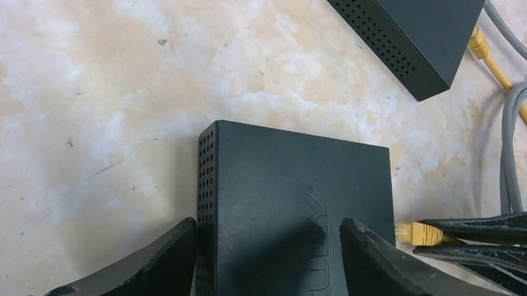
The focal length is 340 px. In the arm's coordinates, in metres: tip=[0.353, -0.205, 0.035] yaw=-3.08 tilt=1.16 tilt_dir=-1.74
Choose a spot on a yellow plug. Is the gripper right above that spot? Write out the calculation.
Yellow plug: pixel (416, 234)
Going straight down, the gripper lands at: (270, 227)
Offset right in the picture ≈ 0.094 m
Offset up in the picture ≈ 0.001 m
Picture right, in the arm's axes = (cos(yaw), sin(yaw)) = (cos(-3.08), sin(-3.08)) = (-0.998, -0.062)
Picture up, in the arm's axes = (-sin(yaw), cos(yaw)) = (0.062, -0.998)
Move = offset right × picture right + offset up × picture up = 0.094 × (-0.998, -0.062) + 0.001 × (0.062, -0.998) = (-0.094, -0.007) m
Target = tip + move = (0.353, -0.205) + (-0.094, -0.007) = (0.259, -0.212) m
Length of the move = √((-0.094)² + (-0.007)²) = 0.094 m
Lined up (within 0.02 m)? 0.094 ≥ 0.02, so no
